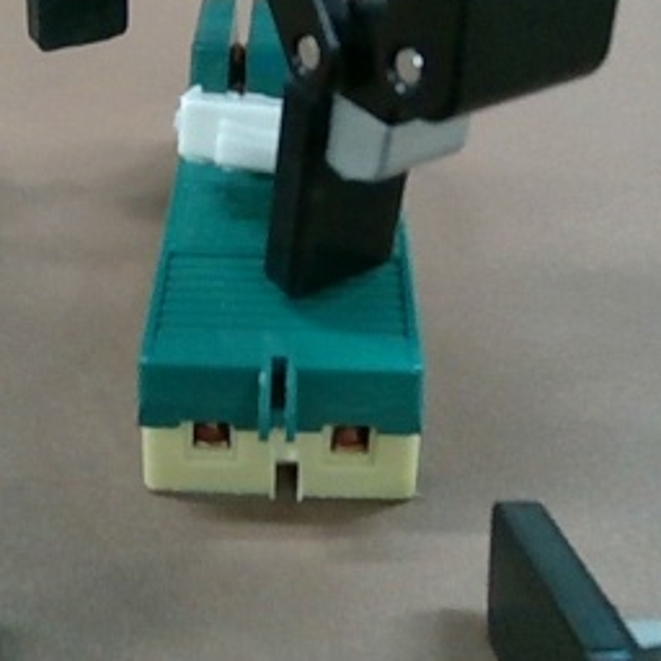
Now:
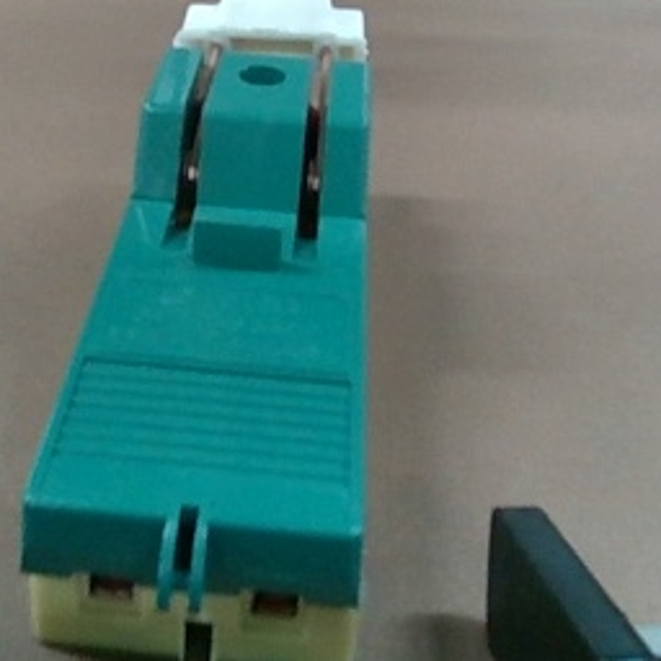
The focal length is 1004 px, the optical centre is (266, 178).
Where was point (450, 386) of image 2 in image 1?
[473, 280]
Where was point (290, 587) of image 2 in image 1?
[365, 418]
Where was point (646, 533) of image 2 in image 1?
[651, 386]
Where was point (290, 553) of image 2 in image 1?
[366, 392]
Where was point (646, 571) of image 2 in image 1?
[653, 415]
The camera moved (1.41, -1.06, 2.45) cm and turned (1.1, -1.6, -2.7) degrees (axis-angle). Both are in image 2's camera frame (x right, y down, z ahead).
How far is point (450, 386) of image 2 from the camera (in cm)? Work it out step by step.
Match in image 1: (473, 280)
Lens distortion: small
Corrected for the turn = (473, 280) rotated by (-1.1, 1.6, 2.7) degrees = (497, 311)
Shift in y = 311 - 386 = -75 px
Pixels from centre = 311 - 178 = 133 px
Depth = (focal length * move down - pixels from centre * move ahead) / shift = (1004 * (-1.06) - 133 * 2.45) / (-75) = (-1064.24 - 325.85) / (-75) = -1390.09 / (-75) = 18.5 cm
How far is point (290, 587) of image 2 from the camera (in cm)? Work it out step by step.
Match in image 1: (365, 418)
Lens distortion: small
Corrected for the turn = (365, 418) rotated by (-1.1, 1.6, 2.7) degrees = (382, 444)
Shift in y = 444 - 587 = -143 px
Pixels from centre = 444 - 178 = 266 px
Depth = (focal length * move down - pixels from centre * move ahead) / shift = (1004 * (-1.06) - 266 * 2.45) / (-143) = (-1064.24 - 651.7) / (-143) = -1715.94 / (-143) = 12.0 cm
